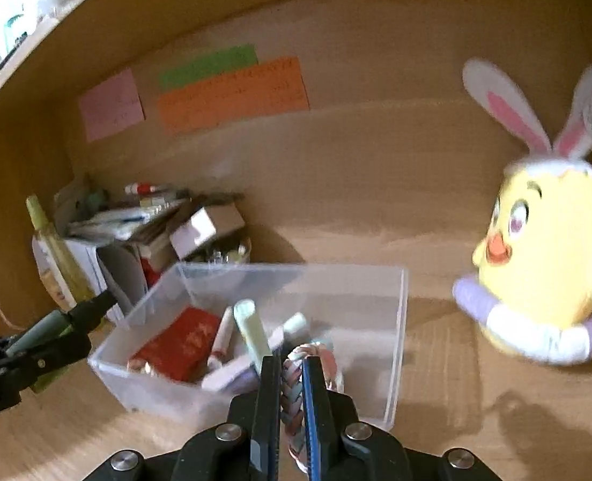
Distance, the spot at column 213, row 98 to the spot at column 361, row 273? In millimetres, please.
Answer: 276 millimetres.
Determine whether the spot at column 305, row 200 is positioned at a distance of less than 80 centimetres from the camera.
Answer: Yes.
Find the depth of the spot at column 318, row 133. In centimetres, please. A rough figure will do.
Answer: 36 centimetres.
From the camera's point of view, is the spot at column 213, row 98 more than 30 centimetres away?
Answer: Yes.
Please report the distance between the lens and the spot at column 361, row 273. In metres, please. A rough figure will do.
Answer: 0.30 metres.
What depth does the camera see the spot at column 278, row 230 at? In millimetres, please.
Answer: 443 millimetres.
